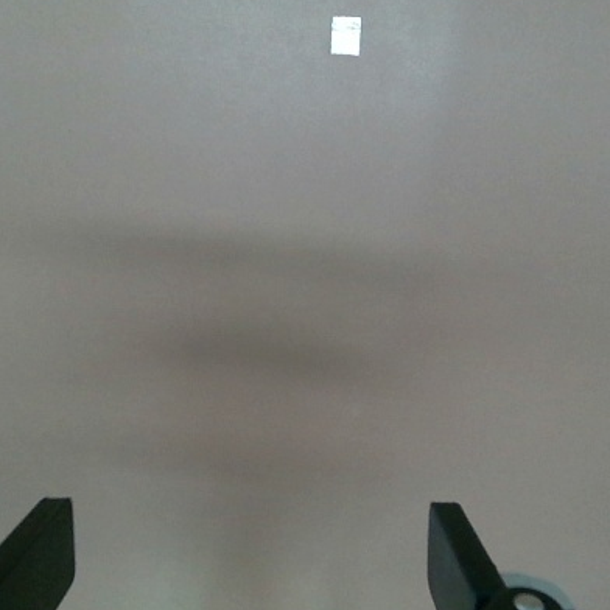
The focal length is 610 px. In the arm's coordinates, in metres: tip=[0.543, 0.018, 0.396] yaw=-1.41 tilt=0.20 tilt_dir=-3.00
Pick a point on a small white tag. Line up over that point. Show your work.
Small white tag: at (346, 28)
Going straight down, the gripper lands at: (280, 228)
Error right in the image ~ 0.061 m
Error up in the image ~ 0.167 m
Image right, in the arm's axes = (cos(yaw), sin(yaw)) = (cos(-1.41), sin(-1.41)) = (0.160, -0.987)
Image up, in the arm's axes = (-sin(yaw), cos(yaw)) = (0.987, 0.160)
Move = error right * image right + error up * image up = 0.061 * (0.160, -0.987) + 0.167 * (0.987, 0.160) = (0.175, -0.033) m
Target = tip + move = (0.543, 0.018) + (0.175, -0.033) = (0.718, -0.015) m
Length of the move = sqrt(0.175**2 + (-0.033)**2) = 0.178 m
Lined up before moving (within 0.02 m)? 0.178 >= 0.02, so no
